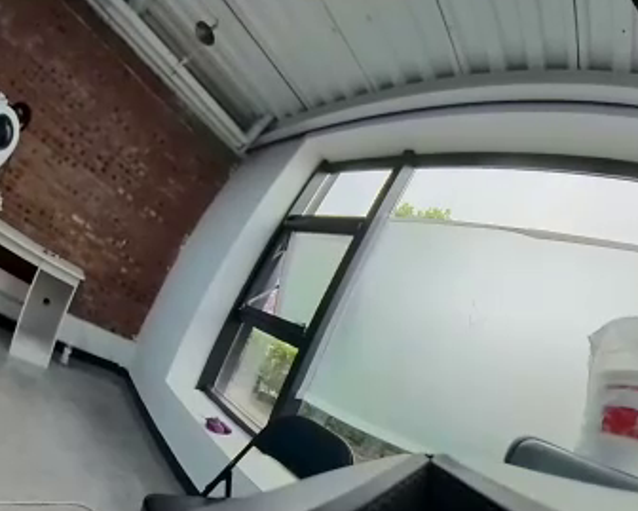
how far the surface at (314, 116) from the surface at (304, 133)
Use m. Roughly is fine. 0.2
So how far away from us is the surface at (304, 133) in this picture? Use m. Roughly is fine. 2.6
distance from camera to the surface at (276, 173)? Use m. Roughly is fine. 2.5
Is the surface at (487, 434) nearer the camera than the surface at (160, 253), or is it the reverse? surface at (487, 434)
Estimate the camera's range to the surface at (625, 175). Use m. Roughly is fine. 0.9
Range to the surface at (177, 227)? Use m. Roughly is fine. 3.0
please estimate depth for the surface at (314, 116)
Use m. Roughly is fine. 2.4
